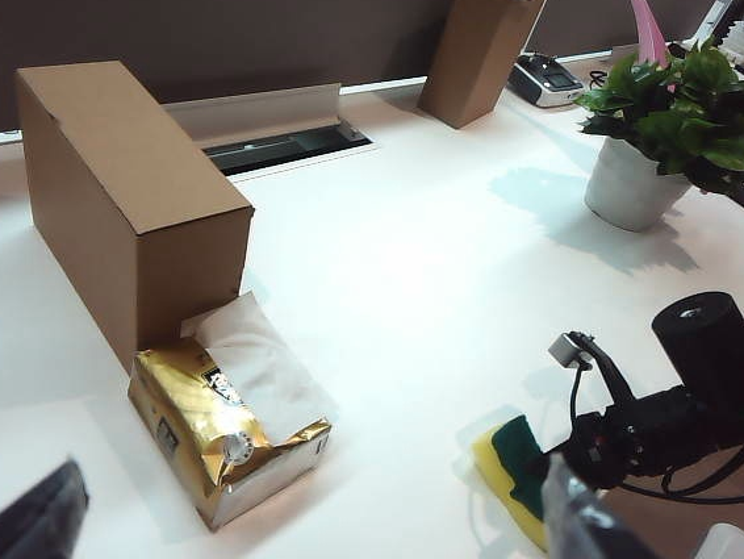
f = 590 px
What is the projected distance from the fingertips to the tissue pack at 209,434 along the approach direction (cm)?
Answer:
24.3
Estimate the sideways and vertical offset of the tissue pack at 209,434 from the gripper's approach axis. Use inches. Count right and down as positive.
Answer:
(-4.3, 9.7)
